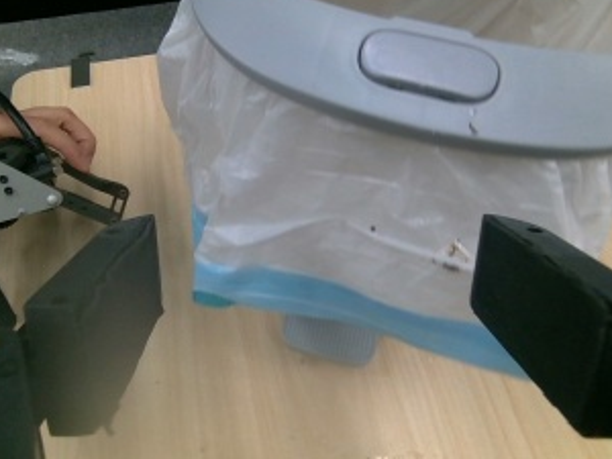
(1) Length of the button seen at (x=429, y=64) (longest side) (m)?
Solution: 0.040 m
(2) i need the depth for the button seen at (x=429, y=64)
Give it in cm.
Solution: 13.2 cm
